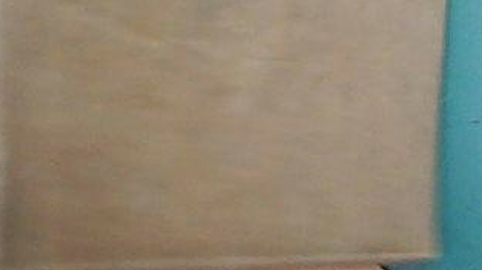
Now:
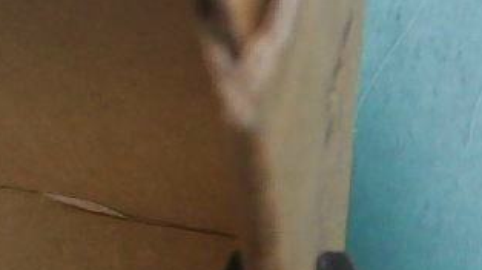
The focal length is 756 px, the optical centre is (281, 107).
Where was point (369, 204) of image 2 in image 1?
out of view
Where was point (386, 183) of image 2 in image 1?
out of view
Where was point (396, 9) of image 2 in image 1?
out of view
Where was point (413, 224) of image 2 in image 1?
out of view
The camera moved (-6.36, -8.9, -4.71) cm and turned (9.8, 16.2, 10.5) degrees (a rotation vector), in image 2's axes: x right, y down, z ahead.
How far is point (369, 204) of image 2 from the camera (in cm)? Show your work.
Same point in image 1: out of view, so can't triangulate
Depth by eye ≈ 31.3 cm
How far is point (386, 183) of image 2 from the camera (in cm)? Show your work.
Same point in image 1: out of view, so can't triangulate
Depth by eye ≈ 31.5 cm
